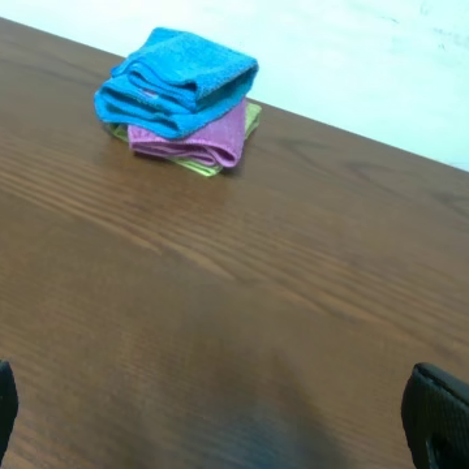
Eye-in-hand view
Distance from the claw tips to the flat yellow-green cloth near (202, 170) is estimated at 13.9 inches.
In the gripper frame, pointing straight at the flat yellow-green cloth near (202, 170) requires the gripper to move down.
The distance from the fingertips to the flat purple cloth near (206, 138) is 12.9 inches.
